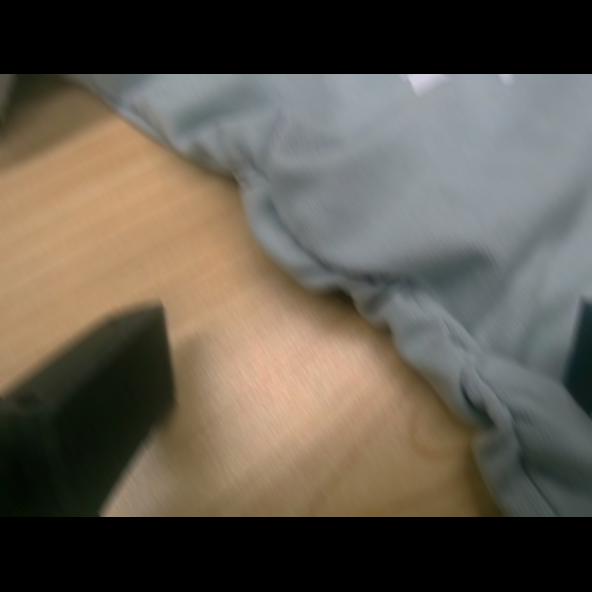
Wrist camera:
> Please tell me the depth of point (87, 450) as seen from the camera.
Roughly 6.4 centimeters.
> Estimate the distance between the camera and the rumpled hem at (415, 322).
Roughly 8.6 centimeters.
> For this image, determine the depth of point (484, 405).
Roughly 7.9 centimeters.
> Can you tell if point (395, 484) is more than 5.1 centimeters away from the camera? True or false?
True.
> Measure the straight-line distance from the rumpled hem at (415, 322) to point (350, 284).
Roughly 1.7 centimeters.
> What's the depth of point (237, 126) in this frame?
Roughly 10.4 centimeters.
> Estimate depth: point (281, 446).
Roughly 9.5 centimeters.
